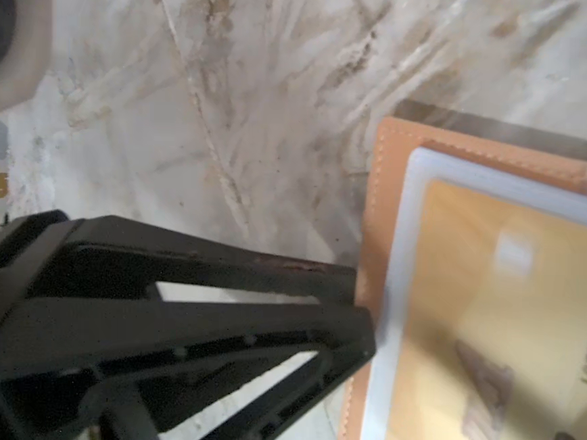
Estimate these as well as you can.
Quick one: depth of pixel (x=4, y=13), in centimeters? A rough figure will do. Around 10 cm.
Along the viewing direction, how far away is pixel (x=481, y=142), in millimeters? Roughly 101 mm.
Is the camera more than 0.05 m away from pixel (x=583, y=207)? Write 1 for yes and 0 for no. 1
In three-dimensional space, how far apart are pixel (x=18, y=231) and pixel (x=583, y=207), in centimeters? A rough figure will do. About 16 cm apart.
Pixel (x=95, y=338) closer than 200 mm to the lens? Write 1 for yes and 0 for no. 1
